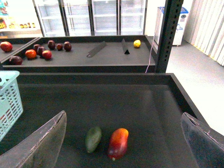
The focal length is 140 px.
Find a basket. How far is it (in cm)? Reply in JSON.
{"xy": [8, 101], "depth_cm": 53.4}
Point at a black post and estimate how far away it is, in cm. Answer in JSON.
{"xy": [168, 35], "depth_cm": 71.3}
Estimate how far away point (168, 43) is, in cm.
73.8
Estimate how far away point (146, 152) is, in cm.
48.6
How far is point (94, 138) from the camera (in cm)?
49.3
